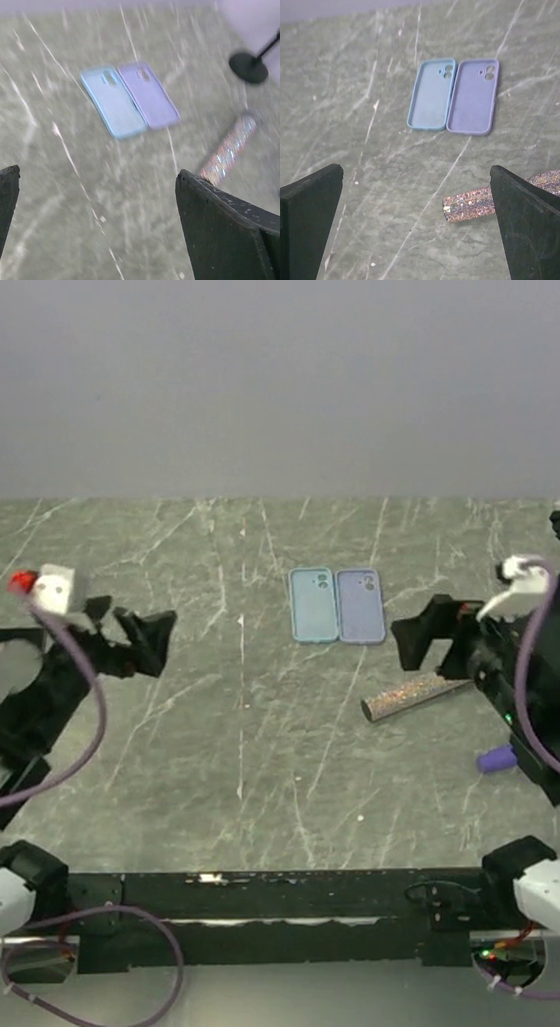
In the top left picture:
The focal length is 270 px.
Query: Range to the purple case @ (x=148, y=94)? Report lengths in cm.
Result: Roughly 54.9 centimetres from the viewpoint.
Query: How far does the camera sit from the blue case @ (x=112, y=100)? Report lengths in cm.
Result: I'd say 50.2 centimetres.
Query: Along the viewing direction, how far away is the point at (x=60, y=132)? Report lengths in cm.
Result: 43.3 centimetres, roughly.
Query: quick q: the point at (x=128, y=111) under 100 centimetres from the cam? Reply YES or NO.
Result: YES.
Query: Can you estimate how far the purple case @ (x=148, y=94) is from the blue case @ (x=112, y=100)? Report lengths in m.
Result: Somewhere around 0.085 metres.
